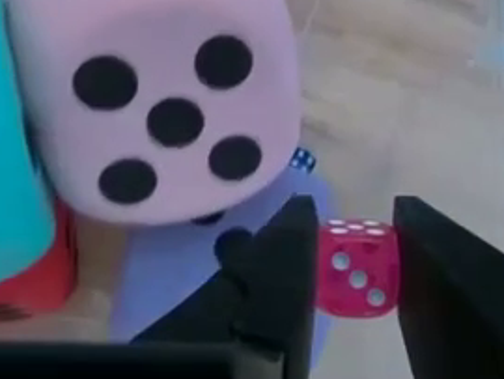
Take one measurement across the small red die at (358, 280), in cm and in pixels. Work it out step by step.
Actual span ≈ 1.5 cm
Opposite edges: (358, 221), (358, 316)
Span in pixels = 316 − 221 = 95 px
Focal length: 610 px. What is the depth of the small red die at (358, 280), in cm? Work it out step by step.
Distance = focal length × actual span ÷ span in pixels = 610 × 1.5 ÷ 95 = 9.6 cm
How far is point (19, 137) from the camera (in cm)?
15.0
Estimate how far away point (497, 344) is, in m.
0.06
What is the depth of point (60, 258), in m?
0.23
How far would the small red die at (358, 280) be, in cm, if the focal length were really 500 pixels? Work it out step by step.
Distance = focal length × actual span ÷ span in pixels = 500 × 1.5 ÷ 95 = 7.9 cm
